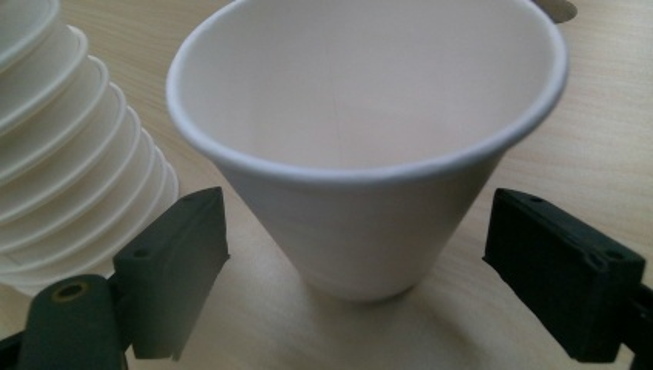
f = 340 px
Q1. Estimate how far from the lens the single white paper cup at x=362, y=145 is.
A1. 0.142 metres.

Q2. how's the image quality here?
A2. a bit soft and grainy

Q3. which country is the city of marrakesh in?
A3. morocco

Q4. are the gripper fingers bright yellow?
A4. no, they're dark

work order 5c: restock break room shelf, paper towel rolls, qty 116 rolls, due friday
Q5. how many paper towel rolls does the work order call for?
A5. 116 rolls

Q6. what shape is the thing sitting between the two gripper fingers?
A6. it's a round, open-topped cup that narrows toward the bottom.

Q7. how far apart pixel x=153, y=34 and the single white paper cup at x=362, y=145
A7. 0.271 metres.

